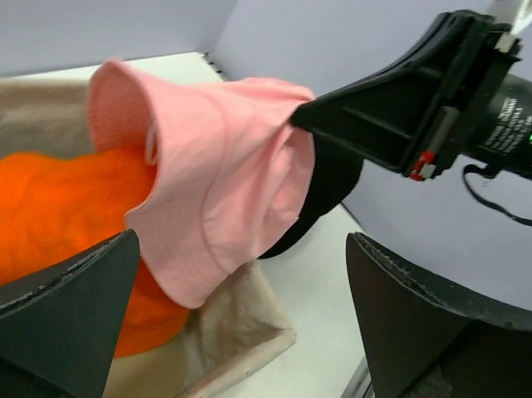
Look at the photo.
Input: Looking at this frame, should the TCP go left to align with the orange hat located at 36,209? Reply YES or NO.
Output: YES
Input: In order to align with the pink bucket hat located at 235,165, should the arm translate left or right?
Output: left
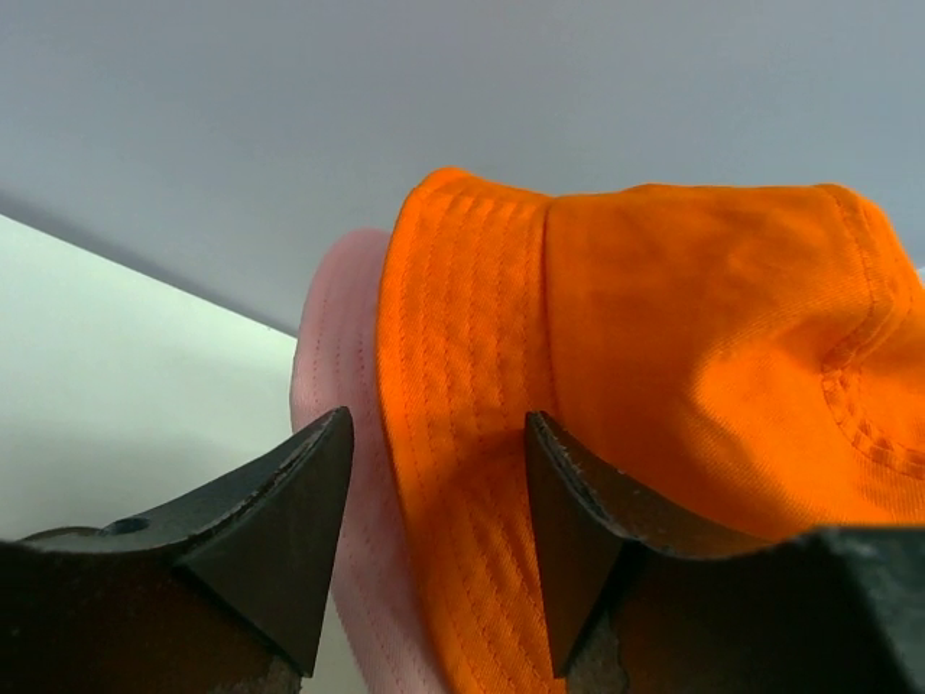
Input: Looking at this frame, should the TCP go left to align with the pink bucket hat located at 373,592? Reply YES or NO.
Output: YES
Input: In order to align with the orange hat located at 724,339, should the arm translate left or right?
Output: right
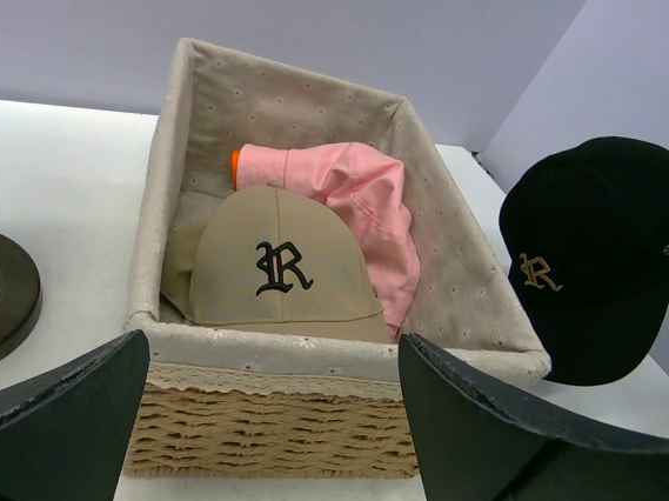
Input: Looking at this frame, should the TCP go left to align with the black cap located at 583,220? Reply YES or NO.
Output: NO
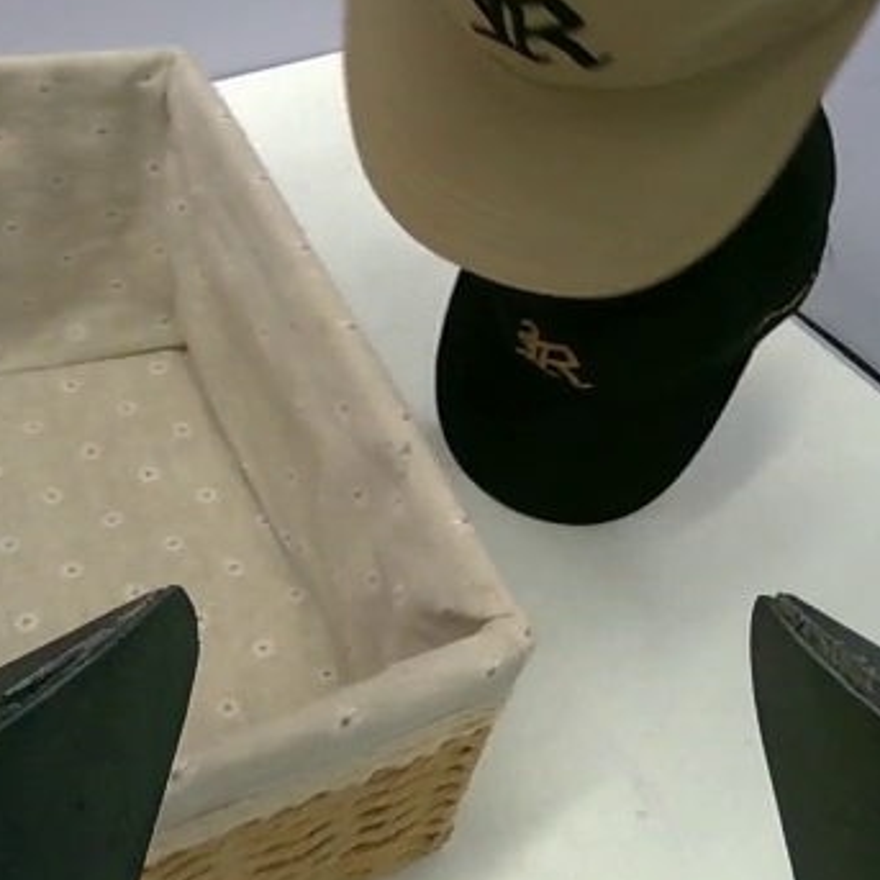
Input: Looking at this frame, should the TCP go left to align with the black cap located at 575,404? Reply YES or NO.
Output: NO
